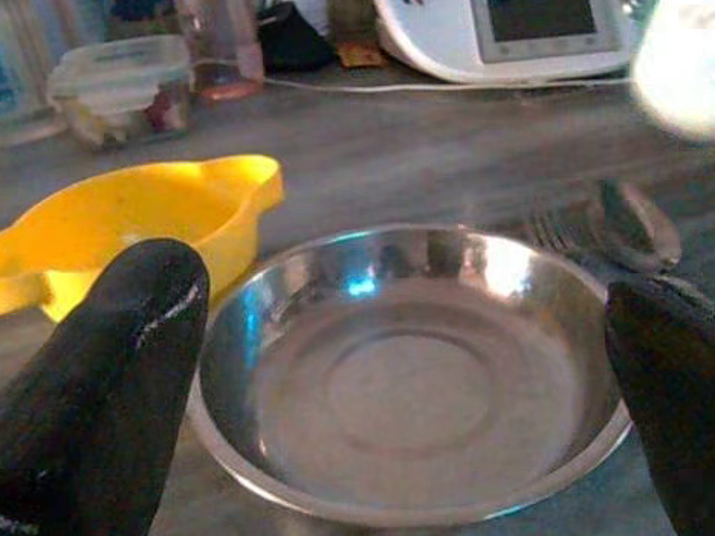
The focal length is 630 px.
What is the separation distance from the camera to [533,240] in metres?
0.317

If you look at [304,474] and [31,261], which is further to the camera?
[31,261]

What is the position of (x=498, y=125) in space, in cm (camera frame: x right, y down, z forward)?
(10.8, -10.9, 46.8)

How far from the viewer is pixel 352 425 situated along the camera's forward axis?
0.225 m

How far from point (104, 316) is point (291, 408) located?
0.162 metres

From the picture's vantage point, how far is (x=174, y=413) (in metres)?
0.087

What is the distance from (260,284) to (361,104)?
0.322 meters

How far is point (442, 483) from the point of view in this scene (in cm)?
20.1

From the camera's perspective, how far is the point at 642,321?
3.47 inches

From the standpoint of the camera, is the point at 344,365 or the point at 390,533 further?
the point at 344,365

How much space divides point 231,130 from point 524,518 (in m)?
0.401

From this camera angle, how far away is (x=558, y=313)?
23.8cm

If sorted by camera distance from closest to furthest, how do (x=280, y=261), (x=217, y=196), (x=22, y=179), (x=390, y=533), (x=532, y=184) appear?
(x=390, y=533)
(x=280, y=261)
(x=217, y=196)
(x=532, y=184)
(x=22, y=179)

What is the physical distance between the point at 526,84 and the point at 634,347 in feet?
1.562

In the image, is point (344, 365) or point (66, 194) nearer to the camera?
point (344, 365)

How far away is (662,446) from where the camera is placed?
8.3 cm

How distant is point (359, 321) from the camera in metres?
0.264

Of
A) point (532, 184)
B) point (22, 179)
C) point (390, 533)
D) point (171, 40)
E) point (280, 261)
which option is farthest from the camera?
point (171, 40)

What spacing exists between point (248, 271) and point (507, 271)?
0.111 m

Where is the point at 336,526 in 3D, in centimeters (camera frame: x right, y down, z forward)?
(-0.7, 8.0, 19.4)

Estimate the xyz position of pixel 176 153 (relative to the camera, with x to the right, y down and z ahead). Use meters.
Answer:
(-0.141, -0.089, 0.477)

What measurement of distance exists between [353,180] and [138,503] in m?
0.340

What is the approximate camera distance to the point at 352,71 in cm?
62.9
